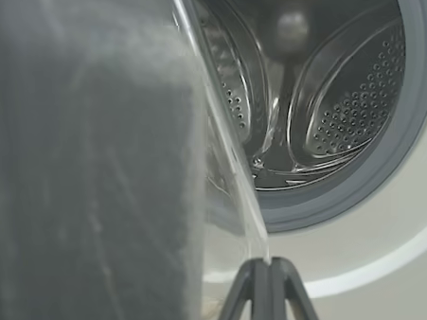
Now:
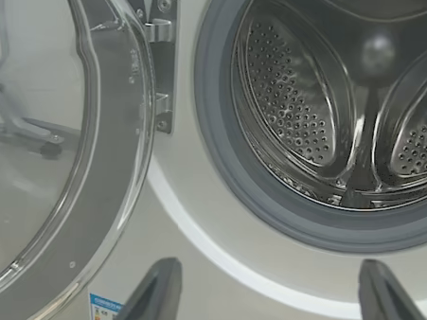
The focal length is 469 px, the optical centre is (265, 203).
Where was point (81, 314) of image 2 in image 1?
out of view
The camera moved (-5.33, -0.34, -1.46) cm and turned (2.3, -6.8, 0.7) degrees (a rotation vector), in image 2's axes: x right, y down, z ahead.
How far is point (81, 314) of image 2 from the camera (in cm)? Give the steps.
In image 1: out of view, so can't triangulate
Estimated depth ≈ 76.1 cm
